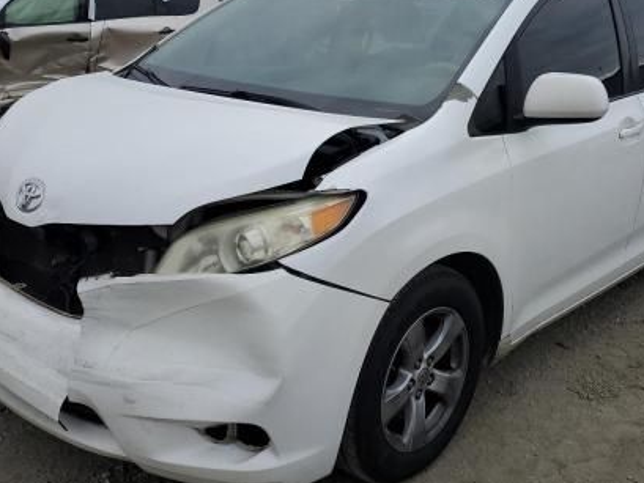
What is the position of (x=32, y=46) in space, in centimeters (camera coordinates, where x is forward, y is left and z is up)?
(804, 272, 184)

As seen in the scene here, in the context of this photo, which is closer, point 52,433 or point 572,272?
point 52,433

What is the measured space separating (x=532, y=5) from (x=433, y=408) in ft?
5.26

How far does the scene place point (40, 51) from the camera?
26.6ft

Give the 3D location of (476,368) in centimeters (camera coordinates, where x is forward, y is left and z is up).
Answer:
(310, -57, -47)

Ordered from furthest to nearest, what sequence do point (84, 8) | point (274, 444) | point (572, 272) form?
point (84, 8) → point (572, 272) → point (274, 444)

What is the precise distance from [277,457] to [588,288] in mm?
1889

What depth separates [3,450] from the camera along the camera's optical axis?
121 inches

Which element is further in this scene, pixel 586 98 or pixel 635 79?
pixel 635 79

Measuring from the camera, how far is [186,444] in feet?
7.81

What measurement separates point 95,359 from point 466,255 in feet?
4.15

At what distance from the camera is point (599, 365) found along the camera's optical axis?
12.8 ft

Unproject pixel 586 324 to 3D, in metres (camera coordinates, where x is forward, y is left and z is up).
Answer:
(4.36, -1.40, -0.44)

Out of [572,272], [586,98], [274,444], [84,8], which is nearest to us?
[274,444]

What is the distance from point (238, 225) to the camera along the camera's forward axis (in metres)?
2.42

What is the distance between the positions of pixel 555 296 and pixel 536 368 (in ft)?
1.75

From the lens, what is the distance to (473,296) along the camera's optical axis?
293 cm

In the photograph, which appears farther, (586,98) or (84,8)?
(84,8)

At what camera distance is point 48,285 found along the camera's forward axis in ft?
8.62

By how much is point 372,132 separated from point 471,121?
41cm

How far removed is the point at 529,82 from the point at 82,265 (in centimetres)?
176

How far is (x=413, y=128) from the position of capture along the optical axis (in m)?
2.76

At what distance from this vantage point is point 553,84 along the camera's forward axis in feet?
9.67
